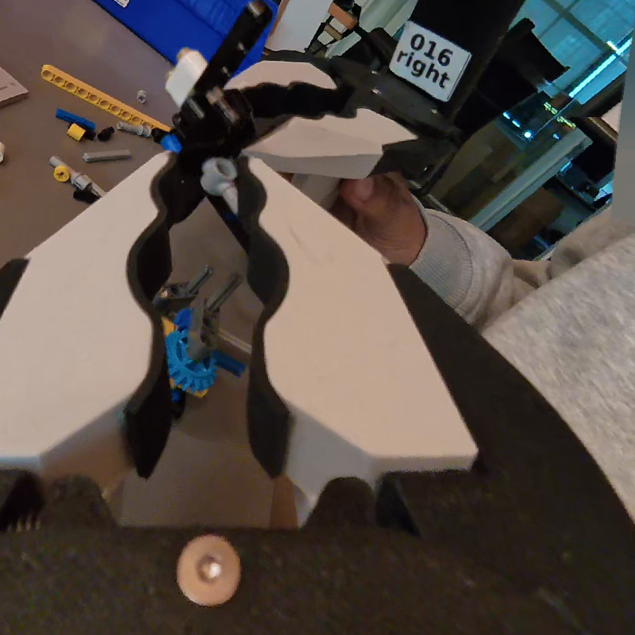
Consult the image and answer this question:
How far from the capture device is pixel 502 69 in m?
1.623

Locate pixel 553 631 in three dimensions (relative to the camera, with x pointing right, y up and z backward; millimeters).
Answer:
(19, -26, -58)

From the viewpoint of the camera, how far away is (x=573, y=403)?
277 mm

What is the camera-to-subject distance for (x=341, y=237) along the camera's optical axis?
0.335ft

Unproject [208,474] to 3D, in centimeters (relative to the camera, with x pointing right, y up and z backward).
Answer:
(-4.3, -5.4, -20.5)

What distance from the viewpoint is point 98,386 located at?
7.1cm

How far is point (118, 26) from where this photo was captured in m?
0.420

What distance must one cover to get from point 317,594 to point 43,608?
0.97 inches

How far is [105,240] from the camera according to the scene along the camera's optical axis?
0.092 metres

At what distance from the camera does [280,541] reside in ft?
0.192

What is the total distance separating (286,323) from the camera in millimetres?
84

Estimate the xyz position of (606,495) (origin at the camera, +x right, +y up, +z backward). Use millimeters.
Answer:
(31, -18, -73)

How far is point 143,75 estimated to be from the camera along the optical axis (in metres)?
0.389
